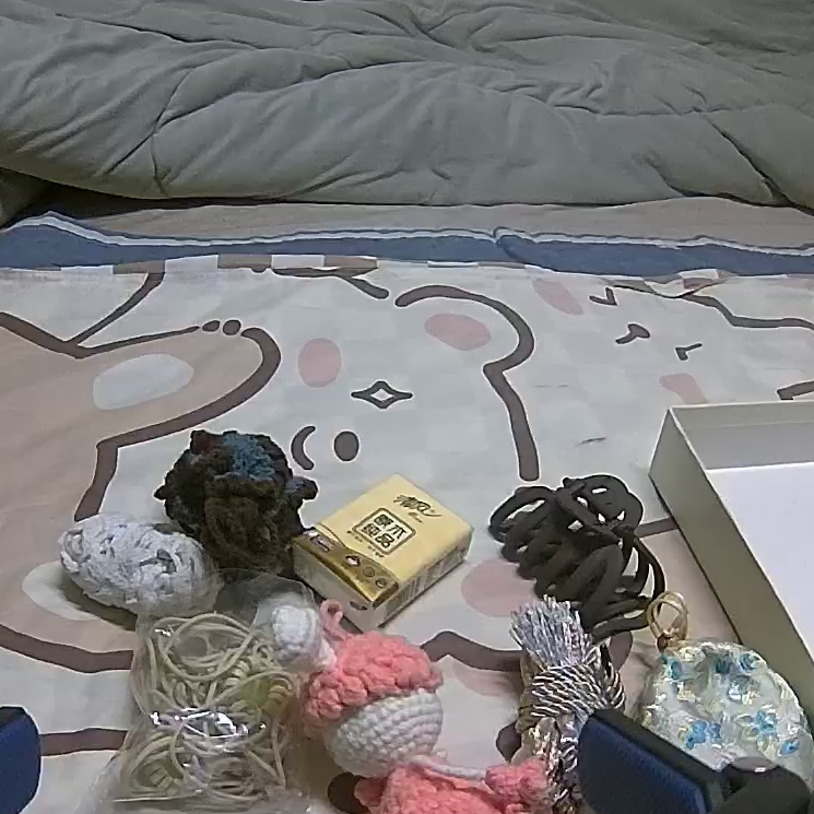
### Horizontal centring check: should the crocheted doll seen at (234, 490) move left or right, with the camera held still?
right

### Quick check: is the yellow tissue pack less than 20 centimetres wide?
yes

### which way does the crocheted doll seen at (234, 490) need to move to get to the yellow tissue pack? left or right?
right

